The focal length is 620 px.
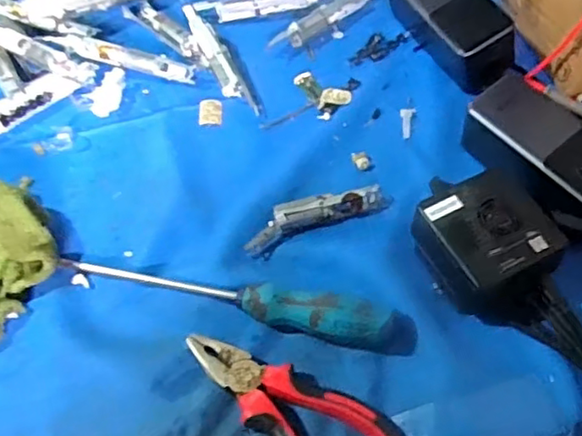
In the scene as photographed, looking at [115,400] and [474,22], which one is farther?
[474,22]

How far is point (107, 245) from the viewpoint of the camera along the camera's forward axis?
0.471 m

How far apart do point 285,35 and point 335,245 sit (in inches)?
8.73

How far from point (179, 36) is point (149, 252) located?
21.2 cm

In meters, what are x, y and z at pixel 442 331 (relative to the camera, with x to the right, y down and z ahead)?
(0.100, 0.075, 0.401)

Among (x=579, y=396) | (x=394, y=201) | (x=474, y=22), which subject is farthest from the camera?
(x=474, y=22)

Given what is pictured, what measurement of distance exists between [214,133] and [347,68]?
131mm

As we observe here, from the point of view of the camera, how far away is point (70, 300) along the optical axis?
44.5 cm

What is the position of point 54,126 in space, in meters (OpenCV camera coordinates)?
(-0.190, -0.073, 0.535)

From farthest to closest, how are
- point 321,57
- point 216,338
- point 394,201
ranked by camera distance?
point 321,57 → point 394,201 → point 216,338

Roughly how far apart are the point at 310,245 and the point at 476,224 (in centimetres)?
11.8

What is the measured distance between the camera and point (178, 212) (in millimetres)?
484

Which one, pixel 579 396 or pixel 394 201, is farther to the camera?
pixel 394 201

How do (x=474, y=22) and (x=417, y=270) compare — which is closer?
(x=417, y=270)

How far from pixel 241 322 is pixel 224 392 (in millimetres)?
52

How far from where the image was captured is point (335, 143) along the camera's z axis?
504mm

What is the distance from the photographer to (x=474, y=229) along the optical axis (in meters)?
0.403

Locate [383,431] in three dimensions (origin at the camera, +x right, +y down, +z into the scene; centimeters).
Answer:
(5.6, 12.9, 36.7)

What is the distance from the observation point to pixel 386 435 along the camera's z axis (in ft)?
1.182

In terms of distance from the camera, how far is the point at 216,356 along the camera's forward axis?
1.305ft

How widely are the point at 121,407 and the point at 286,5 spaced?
38.5 cm

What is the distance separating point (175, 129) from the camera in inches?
20.88

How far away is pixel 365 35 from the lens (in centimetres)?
57.7
